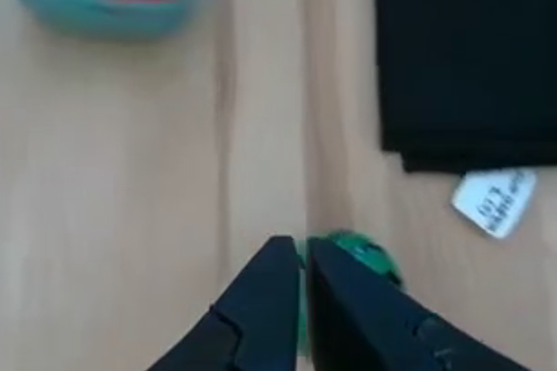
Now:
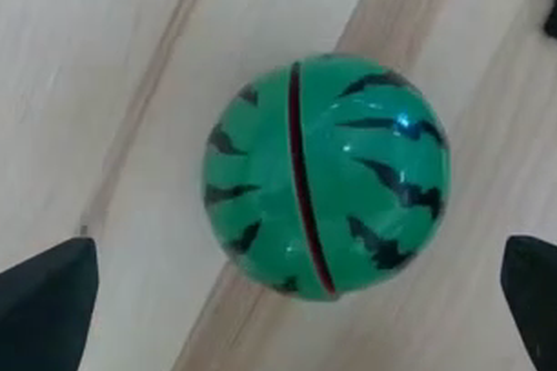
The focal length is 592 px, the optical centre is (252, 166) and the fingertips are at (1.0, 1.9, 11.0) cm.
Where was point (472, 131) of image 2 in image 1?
[403, 240]
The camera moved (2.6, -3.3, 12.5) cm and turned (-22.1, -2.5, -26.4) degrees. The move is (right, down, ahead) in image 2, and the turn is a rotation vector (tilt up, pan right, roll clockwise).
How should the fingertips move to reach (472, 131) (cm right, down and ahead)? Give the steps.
In image 1: (403, 240)
Lens distortion: small
Corrected for the turn = (403, 240) rotated by (22.1, 2.5, 26.4) degrees = (434, 83)
Disparity in y = 83 - 131 = -48 px
Pixels from centre = 83 - 166 = -83 px
Depth = (focal length · move down - pixels from centre · move ahead) / disparity = (592 · (-3.3) - (-83) · 12.5) / (-48) = (-1953.6 - (-1037.5)) / (-48) = -916.1 / (-48) = 19.1 cm
Right of the camera = (x - centre x) · depth / focal length = (472 - 252) · 19.1 / 592 = 7.1 cm
Down from the camera = (y - centre y) · depth / focal length = (131 - 166) · 19.1 / 592 = -1.1 cm
Offset = (right, down, depth) - fingertips = (7.1, -1.1, 19.1) - (1.0, 1.9, 11.0) = (6.1, -3.0, 8.1) cm
Would the fingertips close on that exact spot? no
